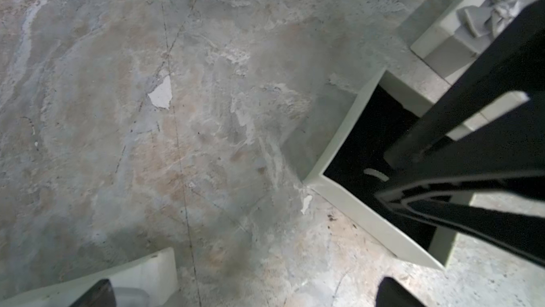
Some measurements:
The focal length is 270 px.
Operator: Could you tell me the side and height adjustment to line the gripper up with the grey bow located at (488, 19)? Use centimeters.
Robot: right 15.5, then up 7.0
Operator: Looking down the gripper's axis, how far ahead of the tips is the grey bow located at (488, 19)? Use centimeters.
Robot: 12.2
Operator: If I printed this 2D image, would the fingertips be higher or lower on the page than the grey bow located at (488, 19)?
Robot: lower
